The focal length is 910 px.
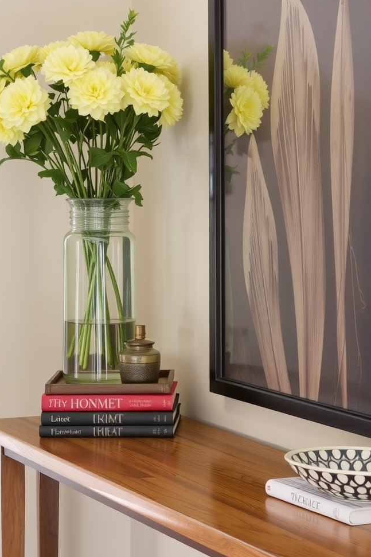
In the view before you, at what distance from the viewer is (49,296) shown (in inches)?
111

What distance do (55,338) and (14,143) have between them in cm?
80

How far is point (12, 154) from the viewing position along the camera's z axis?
2257mm

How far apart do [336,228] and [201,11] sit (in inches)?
34.3

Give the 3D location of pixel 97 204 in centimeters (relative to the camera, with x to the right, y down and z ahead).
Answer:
(-22, -18, 224)

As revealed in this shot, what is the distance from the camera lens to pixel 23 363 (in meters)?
2.79

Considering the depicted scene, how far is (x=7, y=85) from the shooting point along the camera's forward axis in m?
2.19

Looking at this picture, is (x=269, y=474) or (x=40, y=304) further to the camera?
(x=40, y=304)

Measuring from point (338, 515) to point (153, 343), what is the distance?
3.49 ft

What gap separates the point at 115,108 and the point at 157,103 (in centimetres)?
10

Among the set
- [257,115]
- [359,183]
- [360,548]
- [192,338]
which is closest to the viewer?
[360,548]

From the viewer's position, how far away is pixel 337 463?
148cm

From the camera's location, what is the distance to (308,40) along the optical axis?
69.1 inches

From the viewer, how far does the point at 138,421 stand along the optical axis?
2038 mm

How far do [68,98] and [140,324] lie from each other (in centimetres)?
79

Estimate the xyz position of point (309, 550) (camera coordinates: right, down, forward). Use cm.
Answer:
(17, 36, 123)

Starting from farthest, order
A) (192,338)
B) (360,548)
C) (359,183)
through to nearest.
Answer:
(192,338) → (359,183) → (360,548)

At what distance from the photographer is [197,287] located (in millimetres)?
2359

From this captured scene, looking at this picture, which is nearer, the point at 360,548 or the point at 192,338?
the point at 360,548

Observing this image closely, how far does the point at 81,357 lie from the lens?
7.29 feet

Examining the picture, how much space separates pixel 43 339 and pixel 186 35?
3.38 ft

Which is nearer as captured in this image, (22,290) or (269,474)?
(269,474)

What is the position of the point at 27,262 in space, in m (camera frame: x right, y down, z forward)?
(-0.48, -0.05, 2.79)
